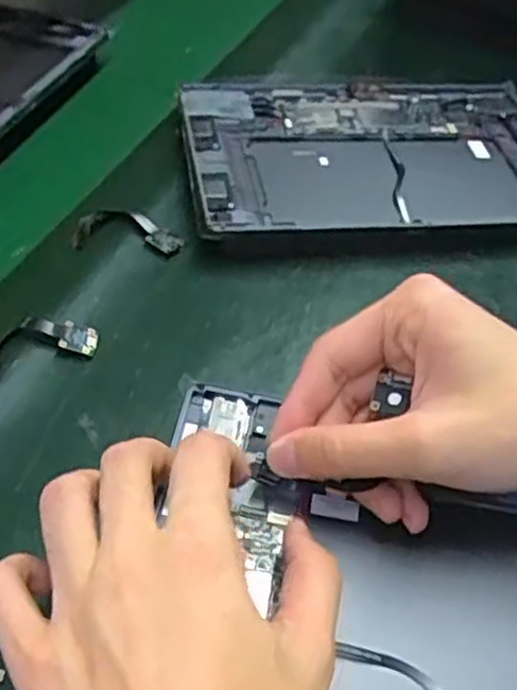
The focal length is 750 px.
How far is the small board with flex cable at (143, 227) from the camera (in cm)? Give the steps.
Edge pixels: (75, 230), (183, 241)
Real size ~ 6.7 cm
Size in the image = sqrt((183 - 75)**2 + (241 - 230)**2) = 109 px
Distance from the camera = focal length * real size / size in the image = 750 * 6.7 / 109 = 46.1 cm
